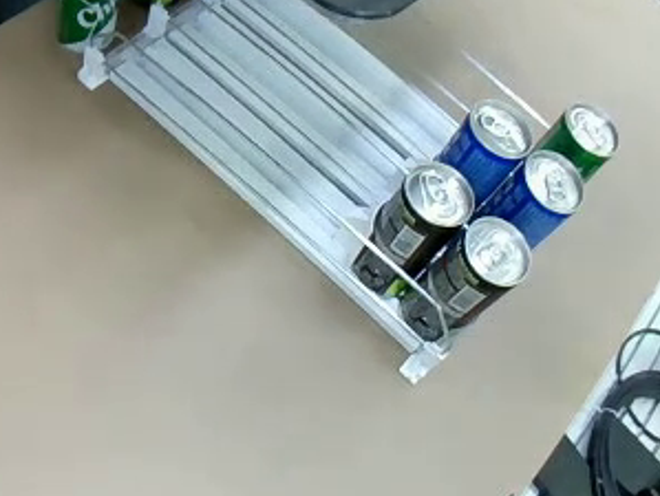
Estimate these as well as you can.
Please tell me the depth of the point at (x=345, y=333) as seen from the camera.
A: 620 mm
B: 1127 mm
A: 620 mm
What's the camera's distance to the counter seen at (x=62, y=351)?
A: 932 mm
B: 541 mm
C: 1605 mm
B: 541 mm
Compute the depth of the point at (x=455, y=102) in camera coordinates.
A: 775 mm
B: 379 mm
A: 775 mm
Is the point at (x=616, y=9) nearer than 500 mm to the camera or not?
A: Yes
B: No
B: No
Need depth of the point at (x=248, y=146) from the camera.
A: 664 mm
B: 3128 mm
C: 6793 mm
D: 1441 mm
A: 664 mm
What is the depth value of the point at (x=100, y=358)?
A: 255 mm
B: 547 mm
B: 547 mm
